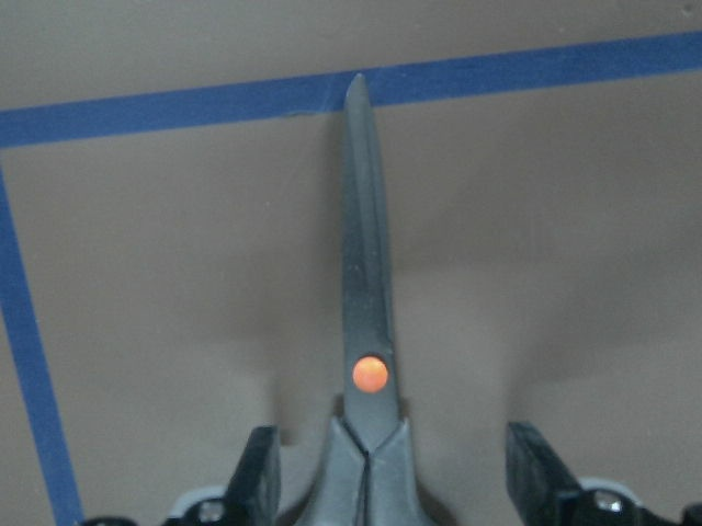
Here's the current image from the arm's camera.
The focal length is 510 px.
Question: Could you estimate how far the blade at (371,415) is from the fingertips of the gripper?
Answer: 2.2 centimetres

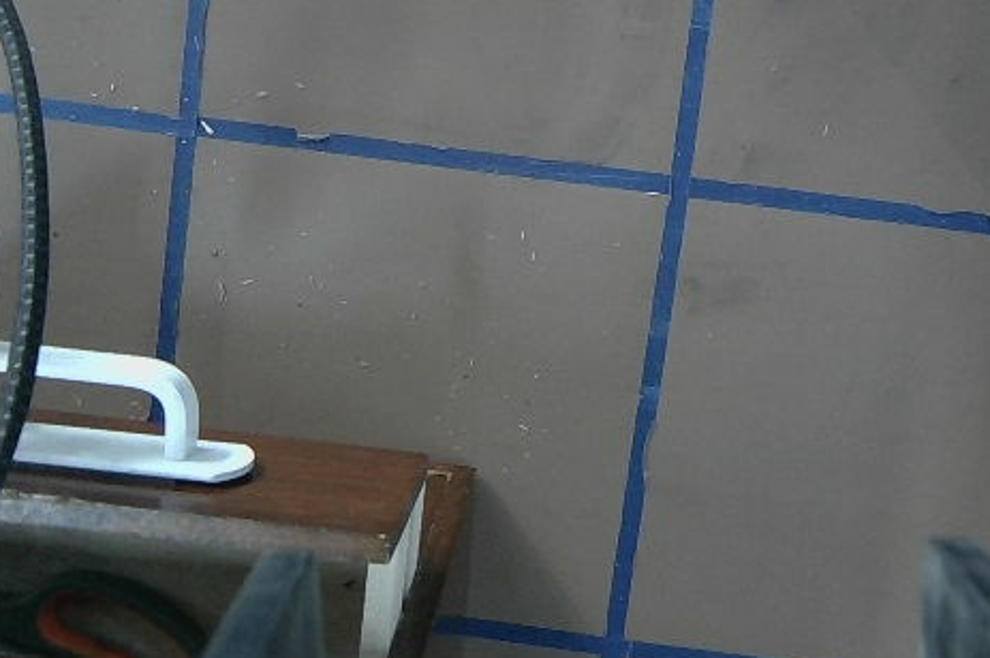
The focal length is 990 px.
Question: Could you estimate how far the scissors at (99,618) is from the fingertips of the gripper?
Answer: 28.3 centimetres

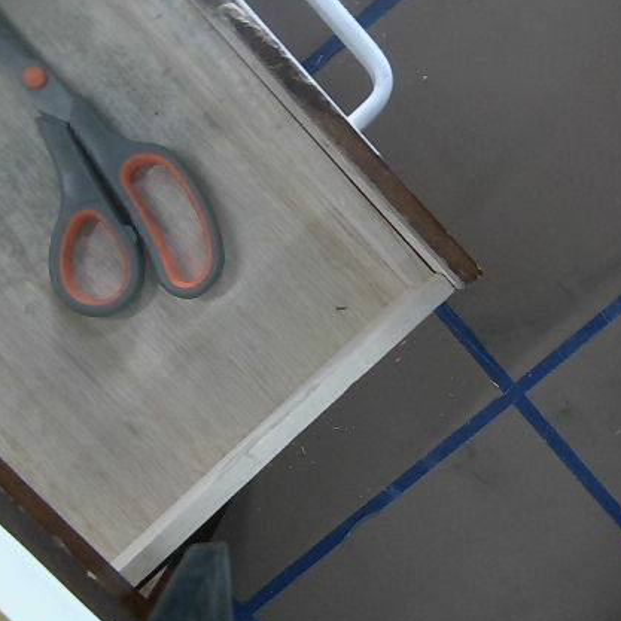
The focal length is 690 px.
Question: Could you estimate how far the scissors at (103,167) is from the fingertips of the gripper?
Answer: 23.1 centimetres

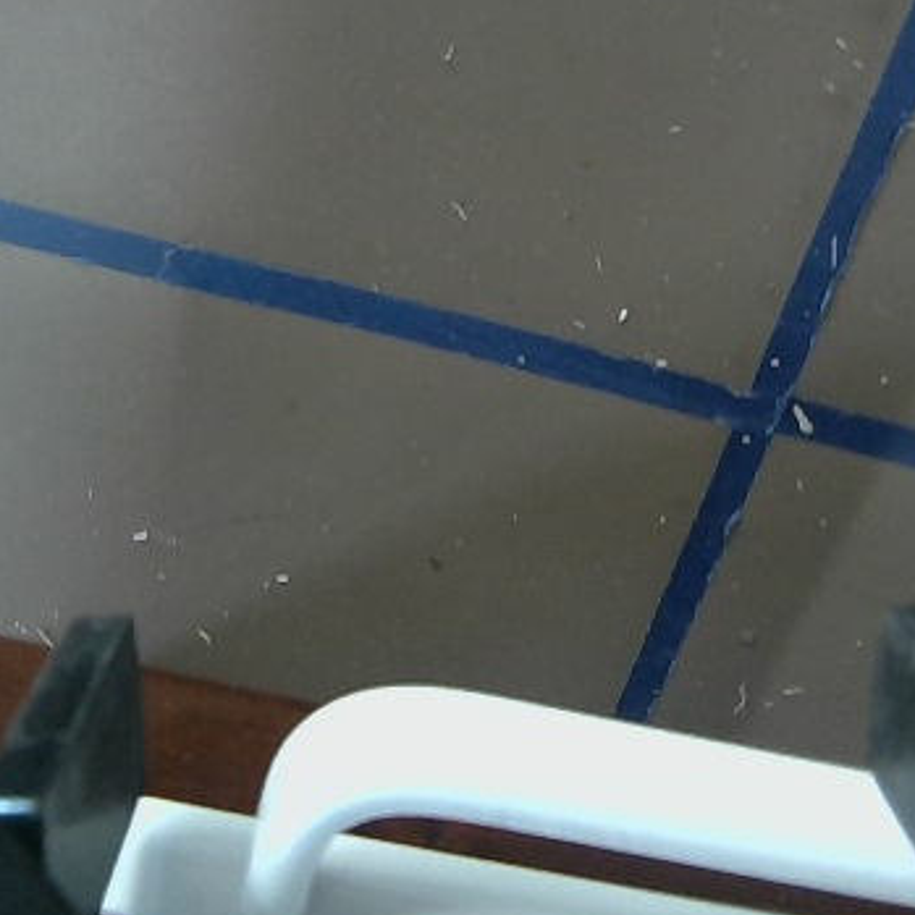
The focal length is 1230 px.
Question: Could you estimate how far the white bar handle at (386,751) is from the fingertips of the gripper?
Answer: 2.7 centimetres

